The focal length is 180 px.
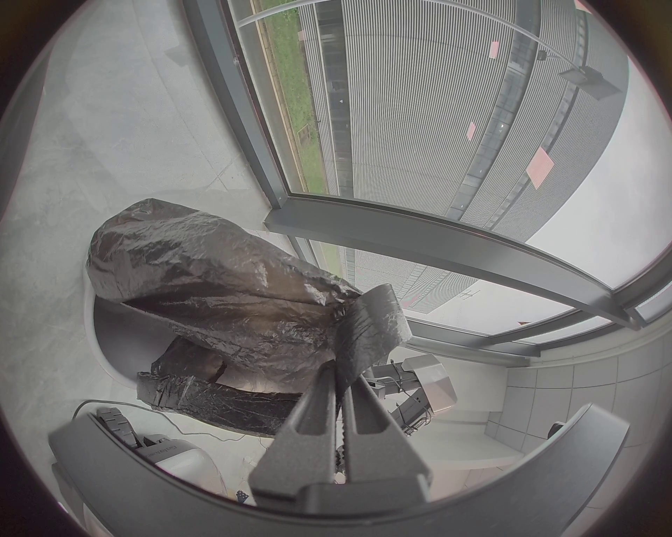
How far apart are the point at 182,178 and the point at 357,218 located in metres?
0.539

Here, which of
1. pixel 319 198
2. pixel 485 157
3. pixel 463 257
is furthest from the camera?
pixel 319 198

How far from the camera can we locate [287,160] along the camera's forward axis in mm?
572

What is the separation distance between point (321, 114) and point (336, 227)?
14.00 inches

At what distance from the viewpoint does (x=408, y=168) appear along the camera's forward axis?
47.5 cm

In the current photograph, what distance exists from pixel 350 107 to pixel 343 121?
4.7 centimetres

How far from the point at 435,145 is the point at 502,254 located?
0.456 meters

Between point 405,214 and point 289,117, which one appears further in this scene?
point 405,214

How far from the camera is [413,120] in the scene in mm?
344

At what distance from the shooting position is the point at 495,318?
123.8cm

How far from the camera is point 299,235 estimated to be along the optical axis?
68.8cm

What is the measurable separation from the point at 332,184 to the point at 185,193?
46.8 cm

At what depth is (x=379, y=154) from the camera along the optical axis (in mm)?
468

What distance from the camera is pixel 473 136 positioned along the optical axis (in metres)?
0.315

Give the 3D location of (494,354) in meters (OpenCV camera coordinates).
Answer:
(2.011, 1.083, 1.717)

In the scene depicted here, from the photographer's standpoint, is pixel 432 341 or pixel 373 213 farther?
pixel 432 341

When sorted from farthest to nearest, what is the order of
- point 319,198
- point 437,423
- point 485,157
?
point 437,423, point 319,198, point 485,157

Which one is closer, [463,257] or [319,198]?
[463,257]

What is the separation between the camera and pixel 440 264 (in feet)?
1.829

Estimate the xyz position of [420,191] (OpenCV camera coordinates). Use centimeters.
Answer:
(27.8, -25.4, 53.4)

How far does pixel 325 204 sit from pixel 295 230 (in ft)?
0.500

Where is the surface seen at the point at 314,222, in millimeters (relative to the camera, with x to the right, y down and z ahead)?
(-75, -168, 642)

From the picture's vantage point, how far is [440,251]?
54.5 cm
